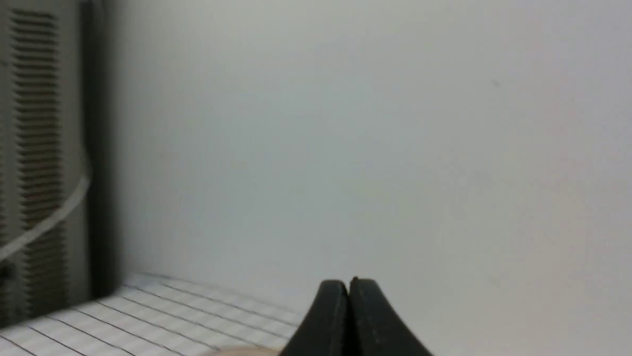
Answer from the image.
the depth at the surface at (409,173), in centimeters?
50cm

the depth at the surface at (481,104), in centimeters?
45cm

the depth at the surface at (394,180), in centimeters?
51cm

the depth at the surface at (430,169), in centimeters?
49cm

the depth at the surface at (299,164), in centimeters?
58cm

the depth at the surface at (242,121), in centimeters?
61cm

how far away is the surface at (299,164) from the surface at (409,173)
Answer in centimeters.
14cm

